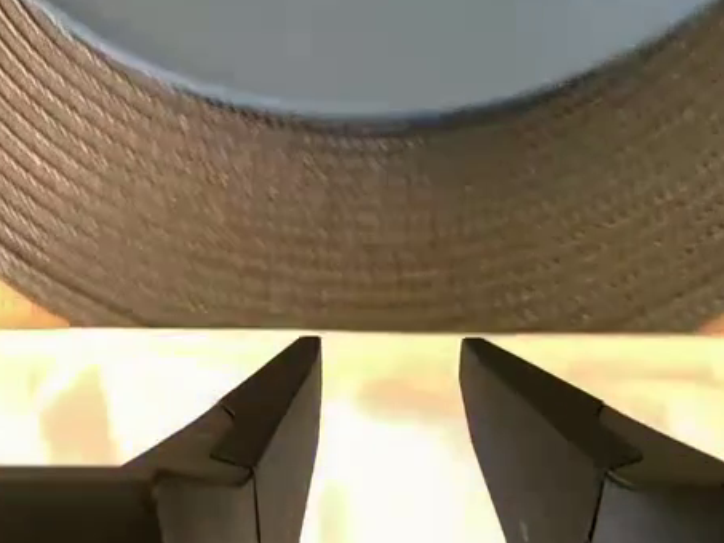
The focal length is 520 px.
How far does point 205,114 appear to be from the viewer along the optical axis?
5.81 inches

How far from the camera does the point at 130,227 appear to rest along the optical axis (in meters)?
0.15

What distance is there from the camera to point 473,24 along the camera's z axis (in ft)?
0.49

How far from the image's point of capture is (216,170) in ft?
0.48

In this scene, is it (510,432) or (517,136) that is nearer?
(510,432)

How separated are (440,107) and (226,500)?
0.12 m

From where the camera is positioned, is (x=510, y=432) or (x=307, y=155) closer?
(x=510, y=432)

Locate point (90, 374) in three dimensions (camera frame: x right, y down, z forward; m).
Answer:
(-0.076, 0.029, 0.141)

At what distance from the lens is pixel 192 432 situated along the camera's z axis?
65mm

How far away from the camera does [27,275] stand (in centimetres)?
14.6

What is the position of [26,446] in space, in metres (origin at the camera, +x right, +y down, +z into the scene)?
(-0.093, 0.048, 0.138)

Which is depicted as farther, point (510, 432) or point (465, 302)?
point (465, 302)

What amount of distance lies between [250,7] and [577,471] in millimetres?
143

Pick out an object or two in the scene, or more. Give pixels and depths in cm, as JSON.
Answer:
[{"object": "napkin", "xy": [35, 404], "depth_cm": 13.9}]

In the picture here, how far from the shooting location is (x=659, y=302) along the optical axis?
0.15m

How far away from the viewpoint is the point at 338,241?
0.473 ft

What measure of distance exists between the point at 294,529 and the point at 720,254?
0.455ft
